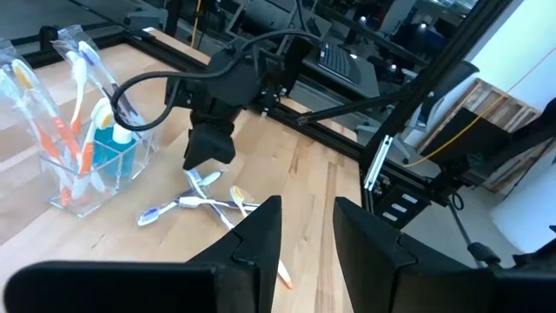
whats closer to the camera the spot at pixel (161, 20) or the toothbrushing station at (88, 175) It's the toothbrushing station at (88, 175).
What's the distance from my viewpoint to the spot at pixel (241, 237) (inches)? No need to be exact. About 3 in.
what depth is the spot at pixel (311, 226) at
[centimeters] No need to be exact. Around 53 cm.
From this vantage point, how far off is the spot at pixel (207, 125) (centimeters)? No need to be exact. 38 cm.
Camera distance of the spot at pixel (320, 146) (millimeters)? 774 mm from the camera.
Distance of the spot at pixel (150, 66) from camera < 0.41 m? no
